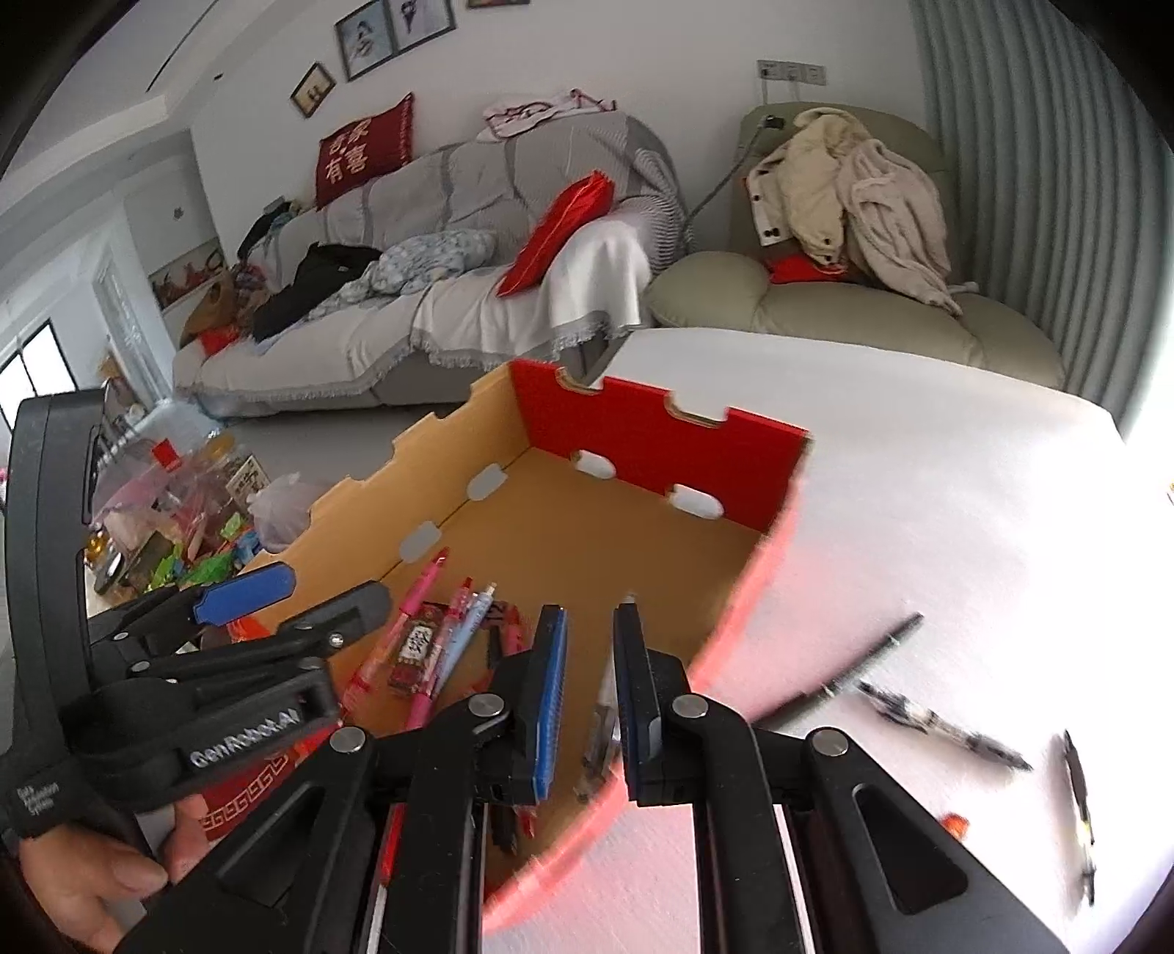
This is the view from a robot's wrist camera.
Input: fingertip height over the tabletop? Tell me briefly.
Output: The drop is 12.2 centimeters.
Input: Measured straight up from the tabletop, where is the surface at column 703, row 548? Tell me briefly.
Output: It's 0.0 centimeters up.
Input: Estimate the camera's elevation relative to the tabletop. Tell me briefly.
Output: The camera is at 23.8 centimeters.
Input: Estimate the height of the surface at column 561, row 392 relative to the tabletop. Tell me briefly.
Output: It's 7.0 centimeters up.
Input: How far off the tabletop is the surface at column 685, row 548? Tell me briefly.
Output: Its height is 0.0 centimeters.
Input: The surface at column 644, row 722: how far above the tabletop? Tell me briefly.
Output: Its height is 15.6 centimeters.
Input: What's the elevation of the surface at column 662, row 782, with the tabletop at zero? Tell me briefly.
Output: It's 15.6 centimeters up.
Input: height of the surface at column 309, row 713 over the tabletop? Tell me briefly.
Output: It's 14.5 centimeters up.
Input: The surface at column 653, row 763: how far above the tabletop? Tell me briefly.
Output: Its height is 15.6 centimeters.
